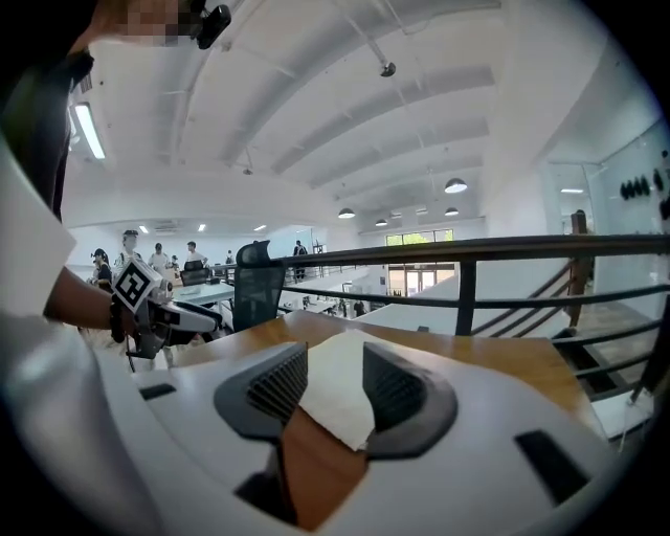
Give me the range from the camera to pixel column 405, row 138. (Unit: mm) about 3167 mm
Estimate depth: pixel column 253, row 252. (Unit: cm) about 106.7 cm
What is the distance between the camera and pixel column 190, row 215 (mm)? about 3356 mm
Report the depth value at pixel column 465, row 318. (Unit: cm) about 47.9 cm
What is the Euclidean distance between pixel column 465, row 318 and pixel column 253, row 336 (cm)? about 80.7 cm
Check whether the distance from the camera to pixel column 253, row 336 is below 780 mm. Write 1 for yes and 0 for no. 1
